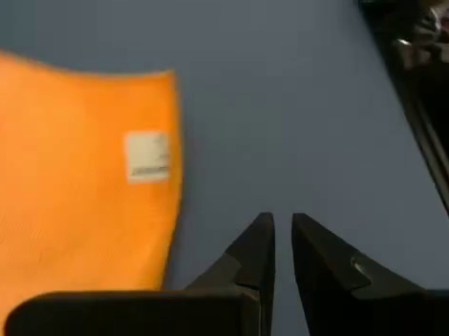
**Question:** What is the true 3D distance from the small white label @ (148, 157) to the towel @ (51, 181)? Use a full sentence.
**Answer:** A string stretched from the small white label @ (148, 157) to the towel @ (51, 181) would measure 4.9cm.

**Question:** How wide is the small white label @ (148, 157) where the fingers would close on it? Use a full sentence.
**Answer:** The estimated width of the small white label @ (148, 157) is 2.4cm.

